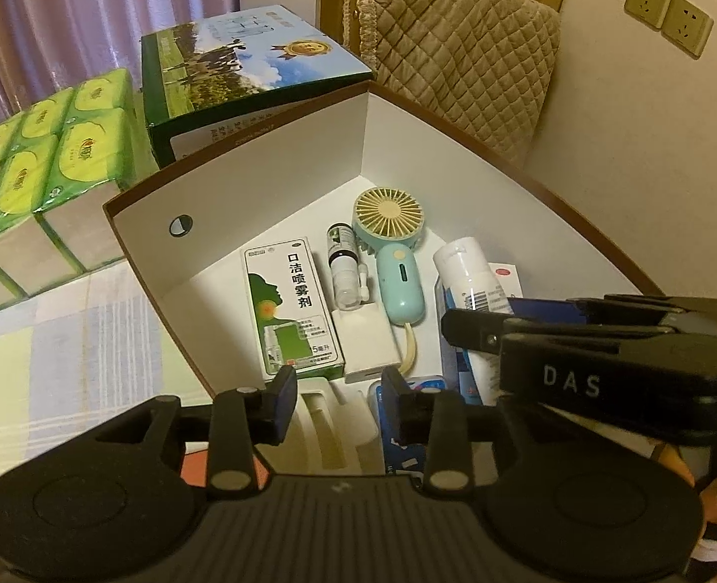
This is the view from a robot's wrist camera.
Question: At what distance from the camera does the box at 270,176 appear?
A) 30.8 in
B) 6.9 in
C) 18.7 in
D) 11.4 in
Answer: D

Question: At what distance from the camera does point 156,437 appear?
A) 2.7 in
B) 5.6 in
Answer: A

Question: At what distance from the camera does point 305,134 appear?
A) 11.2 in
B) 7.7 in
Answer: A

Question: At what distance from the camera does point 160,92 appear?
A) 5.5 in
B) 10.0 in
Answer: B

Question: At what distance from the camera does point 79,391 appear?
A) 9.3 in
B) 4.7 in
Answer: A

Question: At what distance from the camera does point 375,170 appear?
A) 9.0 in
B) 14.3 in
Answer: B

